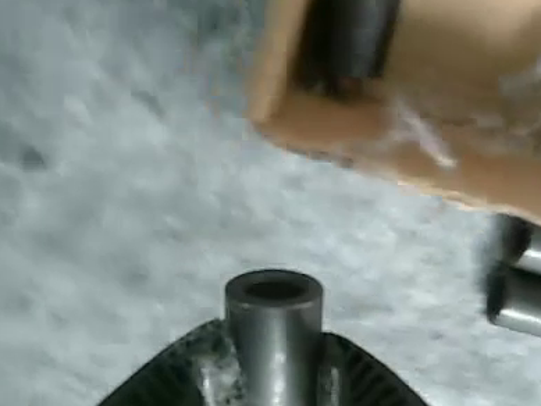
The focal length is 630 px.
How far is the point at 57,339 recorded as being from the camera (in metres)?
0.20

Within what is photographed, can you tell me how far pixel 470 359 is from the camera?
19.5 cm

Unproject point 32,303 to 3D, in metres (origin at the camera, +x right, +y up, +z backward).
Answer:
(-0.074, -0.032, -0.199)

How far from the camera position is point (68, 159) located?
0.18 metres

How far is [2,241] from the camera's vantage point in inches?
7.56

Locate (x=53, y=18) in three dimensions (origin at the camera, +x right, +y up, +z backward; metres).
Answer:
(-0.056, 0.048, -0.170)

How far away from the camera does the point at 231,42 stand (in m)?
0.17

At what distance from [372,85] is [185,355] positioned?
81mm

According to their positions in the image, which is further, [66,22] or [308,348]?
[66,22]

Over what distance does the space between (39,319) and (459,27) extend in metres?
0.15

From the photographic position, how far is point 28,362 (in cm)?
20.7

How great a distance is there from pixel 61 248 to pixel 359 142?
0.11 m

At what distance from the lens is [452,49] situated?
0.522 feet

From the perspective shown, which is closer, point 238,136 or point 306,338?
point 306,338

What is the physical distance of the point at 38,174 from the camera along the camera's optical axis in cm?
18.4

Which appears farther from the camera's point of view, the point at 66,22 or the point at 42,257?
the point at 42,257
